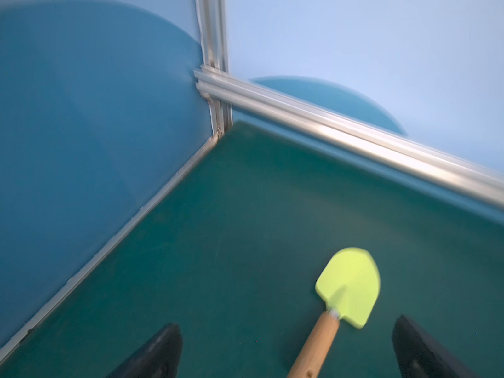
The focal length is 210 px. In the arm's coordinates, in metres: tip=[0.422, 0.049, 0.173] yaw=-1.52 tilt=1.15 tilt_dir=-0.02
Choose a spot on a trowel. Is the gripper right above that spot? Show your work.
Trowel: at (348, 287)
Spot straight below the gripper: (255, 369)
Gap right in the image ~ 0.115 m
Gap up in the image ~ 0.082 m
Image right, in the arm's axes = (cos(yaw), sin(yaw)) = (cos(-1.52), sin(-1.52)) = (0.051, -0.999)
Image up, in the arm's axes = (-sin(yaw), cos(yaw)) = (0.999, 0.051)
Move = gap right * image right + gap up * image up = 0.115 * (0.051, -0.999) + 0.082 * (0.999, 0.051) = (0.088, -0.111) m
Goal = tip + move = (0.422, 0.049) + (0.088, -0.111) = (0.510, -0.062) m
Distance to move = sqrt(0.088**2 + (-0.111)**2) = 0.142 m
Lined up (within 0.02 m)? 0.142 >= 0.02, so no
